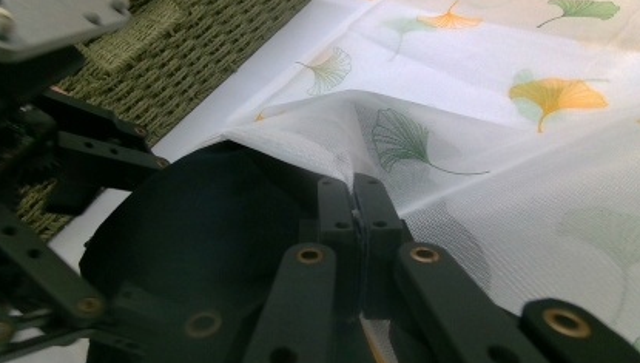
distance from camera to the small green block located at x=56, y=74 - Not in view.
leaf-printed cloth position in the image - x=486, y=152
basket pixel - x=193, y=50
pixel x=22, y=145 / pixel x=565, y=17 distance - 0.365 m.
